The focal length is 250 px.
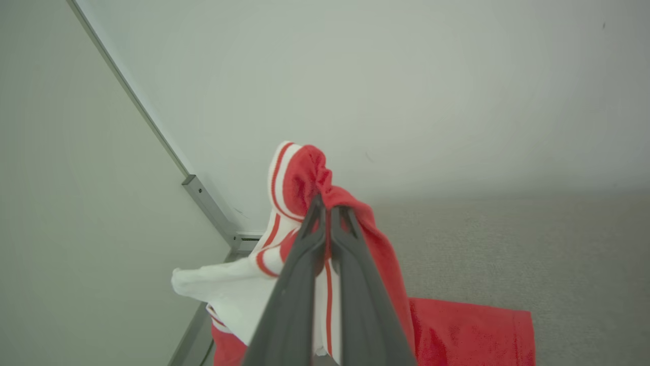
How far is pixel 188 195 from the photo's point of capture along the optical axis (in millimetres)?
640

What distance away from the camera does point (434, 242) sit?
38.1cm

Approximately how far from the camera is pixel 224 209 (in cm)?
76.0

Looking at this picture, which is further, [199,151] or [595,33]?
[199,151]

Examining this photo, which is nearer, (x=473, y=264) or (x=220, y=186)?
(x=473, y=264)

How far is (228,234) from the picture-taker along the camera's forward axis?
75.9cm

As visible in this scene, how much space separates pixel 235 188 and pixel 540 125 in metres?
0.72

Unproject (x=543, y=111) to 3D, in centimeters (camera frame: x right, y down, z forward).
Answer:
(39.2, -11.4, 42.7)

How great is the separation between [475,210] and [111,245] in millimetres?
668

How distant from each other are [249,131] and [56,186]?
0.36 m

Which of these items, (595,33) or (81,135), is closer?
(595,33)

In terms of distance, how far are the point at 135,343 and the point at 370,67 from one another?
72.8 cm

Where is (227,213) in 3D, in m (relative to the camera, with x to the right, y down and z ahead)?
(-0.294, 0.116, 0.766)

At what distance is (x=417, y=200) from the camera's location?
621 millimetres

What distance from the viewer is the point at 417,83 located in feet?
1.49

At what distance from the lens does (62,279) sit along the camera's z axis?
1.300 ft

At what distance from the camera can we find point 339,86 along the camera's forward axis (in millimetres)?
492

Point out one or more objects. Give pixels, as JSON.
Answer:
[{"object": "red garment", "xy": [304, 168]}]
